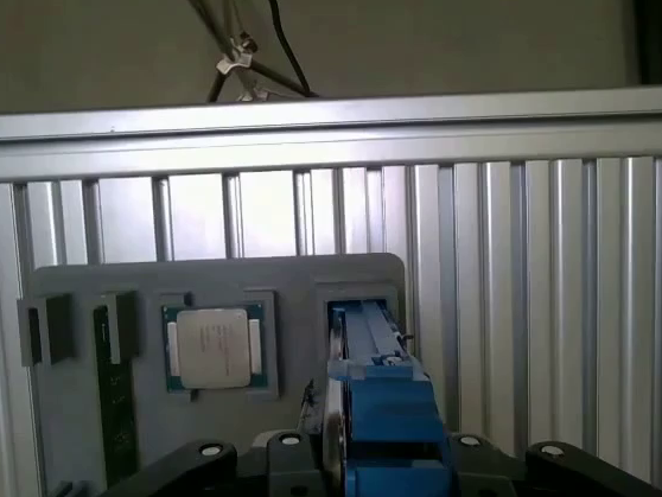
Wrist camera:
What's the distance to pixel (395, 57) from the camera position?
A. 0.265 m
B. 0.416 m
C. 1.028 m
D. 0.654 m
C
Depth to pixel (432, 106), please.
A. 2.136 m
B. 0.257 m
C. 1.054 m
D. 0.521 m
B
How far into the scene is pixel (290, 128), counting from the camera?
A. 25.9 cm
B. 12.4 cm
A
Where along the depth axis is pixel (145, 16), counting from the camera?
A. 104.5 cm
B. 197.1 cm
A
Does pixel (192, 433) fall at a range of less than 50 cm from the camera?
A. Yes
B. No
A
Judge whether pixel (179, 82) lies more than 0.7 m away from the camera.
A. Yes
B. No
A
